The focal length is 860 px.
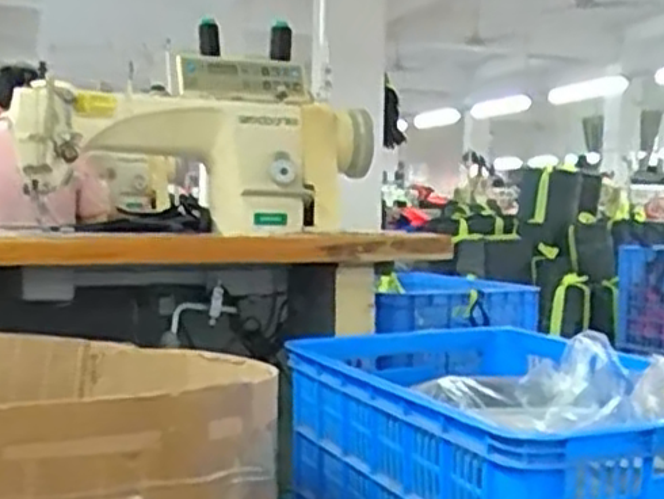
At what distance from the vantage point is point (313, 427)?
1.174 m

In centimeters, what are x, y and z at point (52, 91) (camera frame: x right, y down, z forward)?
(-41.6, -23.4, 129.8)

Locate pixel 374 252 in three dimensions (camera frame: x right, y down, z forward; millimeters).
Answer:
(66, 5, 1330)

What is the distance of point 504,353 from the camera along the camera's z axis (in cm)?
134.6

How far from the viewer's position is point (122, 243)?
1.322 m

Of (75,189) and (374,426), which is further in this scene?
(75,189)

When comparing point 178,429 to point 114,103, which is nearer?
point 178,429

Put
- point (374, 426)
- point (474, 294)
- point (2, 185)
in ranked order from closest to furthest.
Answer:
point (374, 426), point (474, 294), point (2, 185)

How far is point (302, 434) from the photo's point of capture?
3.921 ft

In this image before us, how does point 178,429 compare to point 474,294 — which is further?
point 474,294

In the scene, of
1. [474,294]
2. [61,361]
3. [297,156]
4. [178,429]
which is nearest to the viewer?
[178,429]

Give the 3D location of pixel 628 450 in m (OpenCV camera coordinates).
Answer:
(0.272, 0.185, 0.773)

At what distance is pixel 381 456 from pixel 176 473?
36.9cm

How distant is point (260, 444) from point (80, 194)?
193.4 cm

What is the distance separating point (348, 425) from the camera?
1.067m

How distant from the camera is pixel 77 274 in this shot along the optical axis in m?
1.293

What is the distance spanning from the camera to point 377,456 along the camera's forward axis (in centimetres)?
100.2

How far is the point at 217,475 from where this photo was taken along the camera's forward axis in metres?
0.711

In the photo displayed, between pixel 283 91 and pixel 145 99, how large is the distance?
0.780ft

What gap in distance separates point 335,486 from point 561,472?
1.394 feet

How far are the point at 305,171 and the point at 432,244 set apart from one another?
0.819 ft

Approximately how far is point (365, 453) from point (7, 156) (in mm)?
1740

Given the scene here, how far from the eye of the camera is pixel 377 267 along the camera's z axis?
1.362 meters
